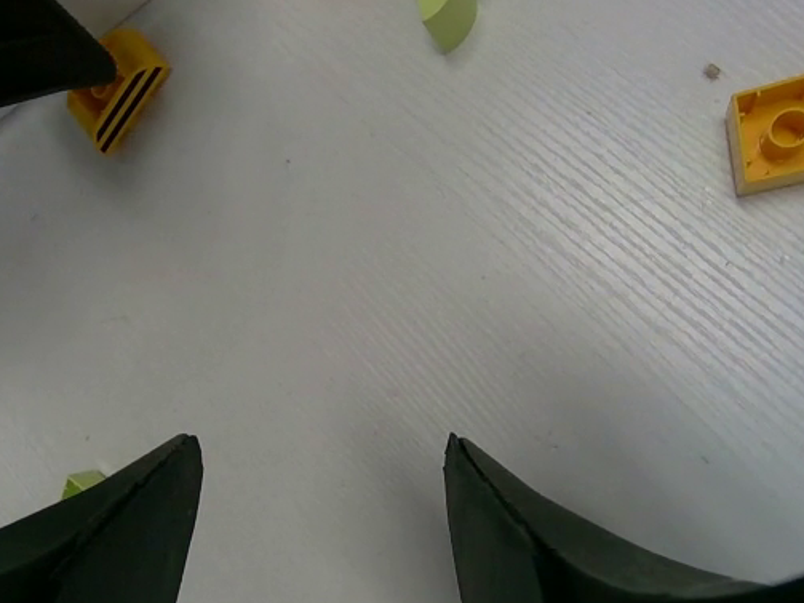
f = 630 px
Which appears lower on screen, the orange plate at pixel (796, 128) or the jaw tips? the jaw tips
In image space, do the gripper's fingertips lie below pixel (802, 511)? no
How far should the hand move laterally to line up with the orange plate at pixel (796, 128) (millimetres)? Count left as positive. -163
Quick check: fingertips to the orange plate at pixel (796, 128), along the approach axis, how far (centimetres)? 12.6
